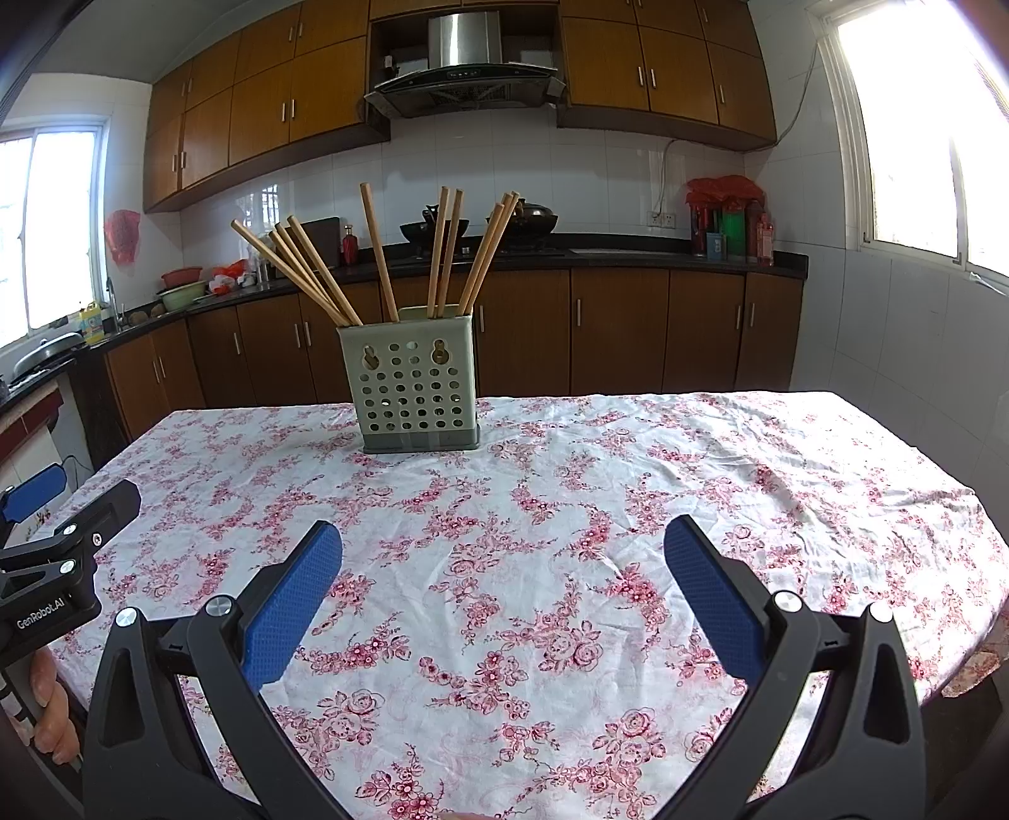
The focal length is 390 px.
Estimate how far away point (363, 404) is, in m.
0.384
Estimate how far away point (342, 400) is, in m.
1.644
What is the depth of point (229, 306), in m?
1.450
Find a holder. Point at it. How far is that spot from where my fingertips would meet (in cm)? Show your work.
Where the fingertips would meet: at (507, 517), depth ~ 12.9 cm
Holder: at (411, 377), depth ~ 37.2 cm
Forward = object depth - fingertip depth = 37.2 - 12.9 = 24.3 cm
Right of the fingertips ~ -9.1 cm
Down from the fingertips ~ -6.8 cm
Straight-line distance = sqrt(forward**2 + right**2 + down**2) = sqrt(24.3**2 + (-9.1)**2 + (-6.8)**2) = 26.8 cm
